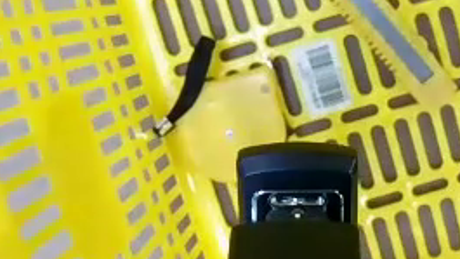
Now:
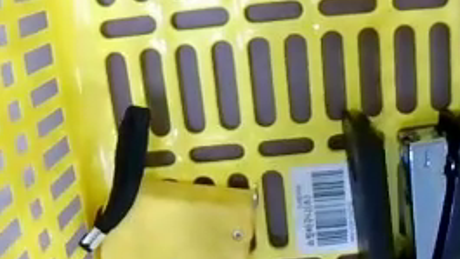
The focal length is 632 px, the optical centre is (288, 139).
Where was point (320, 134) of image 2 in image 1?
[306, 23]
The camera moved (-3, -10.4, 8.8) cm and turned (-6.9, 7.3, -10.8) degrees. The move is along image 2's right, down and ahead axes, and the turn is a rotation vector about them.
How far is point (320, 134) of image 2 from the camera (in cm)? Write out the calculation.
Match in image 1: (306, 23)
Lens distortion: small
With the camera's turn undone = (306, 23) rotated by (6.9, -7.3, 10.8) degrees = (255, -60)
Disparity in y = -60 - 134 = -194 px
Pixels from centre = -60 - 139 = -199 px
Depth = (focal length * move down - pixels from centre * move ahead) / disparity = (632 * (-10.4) - (-199) * 8.8) / (-194) = (-6572.8 - (-1751.2)) / (-194) = -4821.6 / (-194) = 24.9 cm
